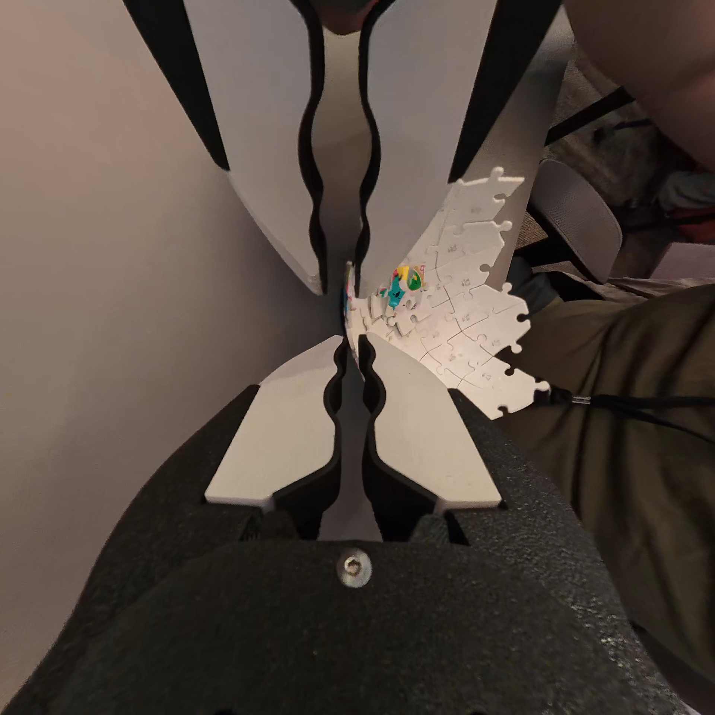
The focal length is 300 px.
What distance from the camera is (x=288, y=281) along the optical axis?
0.547 feet

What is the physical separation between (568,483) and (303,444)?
1.095 ft

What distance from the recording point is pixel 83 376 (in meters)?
0.14

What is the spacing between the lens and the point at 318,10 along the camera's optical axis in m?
0.09

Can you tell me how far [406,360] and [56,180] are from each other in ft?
0.52

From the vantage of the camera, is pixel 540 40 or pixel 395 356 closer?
pixel 540 40

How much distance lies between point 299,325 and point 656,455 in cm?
31.8

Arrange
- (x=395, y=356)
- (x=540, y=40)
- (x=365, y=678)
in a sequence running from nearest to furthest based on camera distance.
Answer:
(x=365, y=678) → (x=540, y=40) → (x=395, y=356)

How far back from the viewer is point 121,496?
14.8cm

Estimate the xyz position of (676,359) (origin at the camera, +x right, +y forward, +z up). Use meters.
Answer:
(0.287, 0.269, -0.002)

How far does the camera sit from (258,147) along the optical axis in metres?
0.08

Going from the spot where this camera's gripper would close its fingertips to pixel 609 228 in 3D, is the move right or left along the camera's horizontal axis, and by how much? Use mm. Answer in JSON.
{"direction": "right", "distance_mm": 389}

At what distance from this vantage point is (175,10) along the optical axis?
0.208ft

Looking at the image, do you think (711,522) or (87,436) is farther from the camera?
(711,522)

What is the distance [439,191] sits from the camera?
0.09m

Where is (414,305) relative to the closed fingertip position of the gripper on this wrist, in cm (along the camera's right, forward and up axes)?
(3.5, 3.4, 2.3)

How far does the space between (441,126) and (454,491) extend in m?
0.09

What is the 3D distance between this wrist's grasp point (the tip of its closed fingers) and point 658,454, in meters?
0.29

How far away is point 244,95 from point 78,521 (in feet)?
0.62

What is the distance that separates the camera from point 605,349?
32.0cm

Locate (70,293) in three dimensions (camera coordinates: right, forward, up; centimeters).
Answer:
(-12.3, 12.9, 2.7)

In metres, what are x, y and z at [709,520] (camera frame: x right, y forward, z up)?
(0.264, 0.225, -0.122)

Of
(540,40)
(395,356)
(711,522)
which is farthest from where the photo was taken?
(711,522)

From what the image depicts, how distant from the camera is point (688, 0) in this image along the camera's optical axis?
17.9 centimetres

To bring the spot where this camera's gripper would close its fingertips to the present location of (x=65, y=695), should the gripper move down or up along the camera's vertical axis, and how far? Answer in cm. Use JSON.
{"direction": "down", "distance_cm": 5.0}

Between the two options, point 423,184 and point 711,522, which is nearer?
point 423,184

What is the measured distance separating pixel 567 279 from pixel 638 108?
5.092 ft
